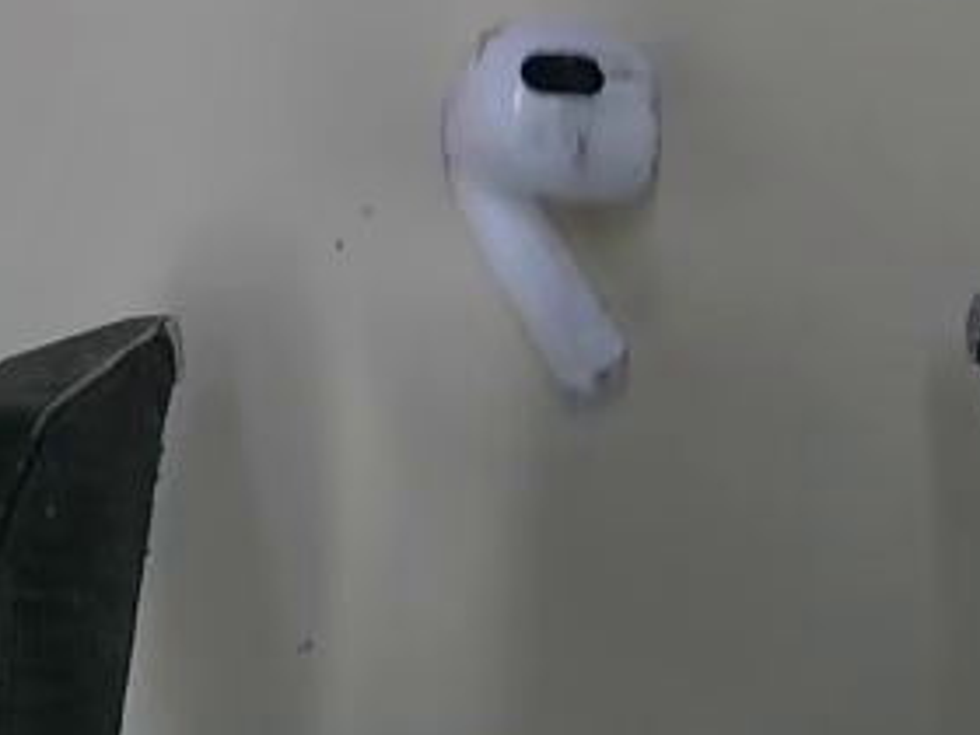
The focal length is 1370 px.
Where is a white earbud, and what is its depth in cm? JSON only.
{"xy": [554, 106], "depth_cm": 10.8}
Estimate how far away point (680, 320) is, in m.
0.115
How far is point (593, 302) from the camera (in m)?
0.114
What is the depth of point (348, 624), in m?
0.119
